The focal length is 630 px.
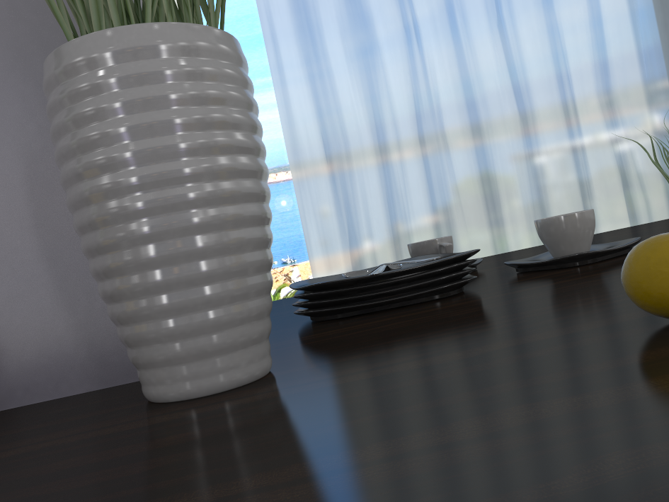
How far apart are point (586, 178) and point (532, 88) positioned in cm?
62

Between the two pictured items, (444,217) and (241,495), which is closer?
(241,495)

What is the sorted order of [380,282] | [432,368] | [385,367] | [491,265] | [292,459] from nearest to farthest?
[292,459]
[432,368]
[385,367]
[380,282]
[491,265]

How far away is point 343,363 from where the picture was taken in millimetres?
442

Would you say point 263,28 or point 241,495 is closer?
point 241,495

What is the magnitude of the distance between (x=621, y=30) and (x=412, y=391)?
13.2 ft

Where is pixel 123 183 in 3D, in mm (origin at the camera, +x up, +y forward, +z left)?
(42, 397, 133)

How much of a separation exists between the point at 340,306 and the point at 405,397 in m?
0.40

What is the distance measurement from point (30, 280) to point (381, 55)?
10.9 ft

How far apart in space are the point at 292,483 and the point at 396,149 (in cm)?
346

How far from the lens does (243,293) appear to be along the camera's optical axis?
0.43 m

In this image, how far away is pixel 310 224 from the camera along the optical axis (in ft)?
11.7

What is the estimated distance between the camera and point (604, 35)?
3742 mm

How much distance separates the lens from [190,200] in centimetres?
40

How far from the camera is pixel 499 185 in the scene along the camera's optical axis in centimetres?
366

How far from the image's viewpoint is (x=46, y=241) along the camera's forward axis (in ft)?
1.83

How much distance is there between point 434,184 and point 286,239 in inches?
36.3

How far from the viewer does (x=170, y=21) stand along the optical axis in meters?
0.43

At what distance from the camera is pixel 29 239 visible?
22.0 inches

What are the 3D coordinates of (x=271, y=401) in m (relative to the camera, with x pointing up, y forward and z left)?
(-0.09, 0.37, 0.04)

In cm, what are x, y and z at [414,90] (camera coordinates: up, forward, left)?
(92, 358, -46)

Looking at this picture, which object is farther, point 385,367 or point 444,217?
point 444,217

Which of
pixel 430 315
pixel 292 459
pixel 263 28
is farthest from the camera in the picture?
pixel 263 28
